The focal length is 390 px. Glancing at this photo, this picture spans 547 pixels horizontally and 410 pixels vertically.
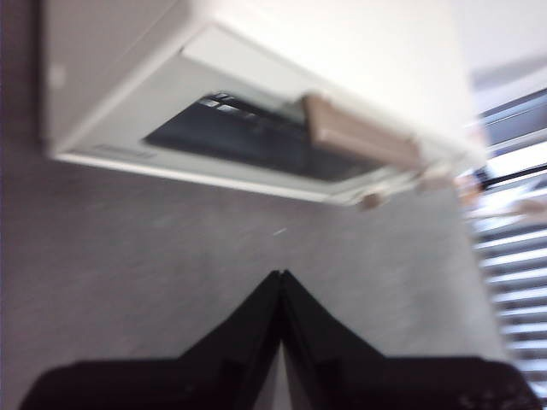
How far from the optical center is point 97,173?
308 millimetres

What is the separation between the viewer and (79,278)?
11.02 inches

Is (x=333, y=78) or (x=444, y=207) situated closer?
(x=333, y=78)

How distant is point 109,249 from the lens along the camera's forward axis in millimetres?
300

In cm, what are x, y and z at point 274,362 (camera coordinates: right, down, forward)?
(-0.1, 4.2, 10.5)

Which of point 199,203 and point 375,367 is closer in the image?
point 375,367

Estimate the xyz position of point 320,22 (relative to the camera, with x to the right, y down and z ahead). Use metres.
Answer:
(0.021, -0.098, 0.208)

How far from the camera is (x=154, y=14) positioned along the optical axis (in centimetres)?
16.4

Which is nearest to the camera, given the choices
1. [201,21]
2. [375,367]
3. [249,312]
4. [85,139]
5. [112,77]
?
[375,367]

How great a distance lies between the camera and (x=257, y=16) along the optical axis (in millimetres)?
167

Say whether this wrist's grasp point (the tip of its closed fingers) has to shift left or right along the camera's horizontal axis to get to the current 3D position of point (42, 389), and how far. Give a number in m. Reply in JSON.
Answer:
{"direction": "left", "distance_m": 0.034}

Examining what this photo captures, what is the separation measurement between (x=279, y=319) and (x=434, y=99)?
267 mm

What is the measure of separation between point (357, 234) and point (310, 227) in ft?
0.36

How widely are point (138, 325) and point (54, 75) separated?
0.19m

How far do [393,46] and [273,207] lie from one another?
8.78 inches

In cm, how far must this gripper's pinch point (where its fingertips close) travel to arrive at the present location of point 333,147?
12.3

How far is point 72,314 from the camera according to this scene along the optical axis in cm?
27.1

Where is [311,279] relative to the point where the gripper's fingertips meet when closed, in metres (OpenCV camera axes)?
(0.037, 0.059, 0.339)

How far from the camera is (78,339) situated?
27.0cm

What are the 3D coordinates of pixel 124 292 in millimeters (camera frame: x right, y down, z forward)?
(-120, 67, 300)

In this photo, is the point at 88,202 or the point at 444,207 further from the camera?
the point at 444,207

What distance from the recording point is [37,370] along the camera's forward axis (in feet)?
0.82

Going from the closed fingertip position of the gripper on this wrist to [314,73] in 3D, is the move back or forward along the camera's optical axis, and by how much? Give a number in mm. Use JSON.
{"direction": "forward", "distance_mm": 72}

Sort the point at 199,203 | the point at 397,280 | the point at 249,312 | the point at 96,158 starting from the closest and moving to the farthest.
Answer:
the point at 249,312 < the point at 96,158 < the point at 199,203 < the point at 397,280

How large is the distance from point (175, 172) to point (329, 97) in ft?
0.52

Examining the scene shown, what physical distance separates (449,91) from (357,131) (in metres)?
0.16

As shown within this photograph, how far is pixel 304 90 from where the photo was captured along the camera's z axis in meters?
0.21
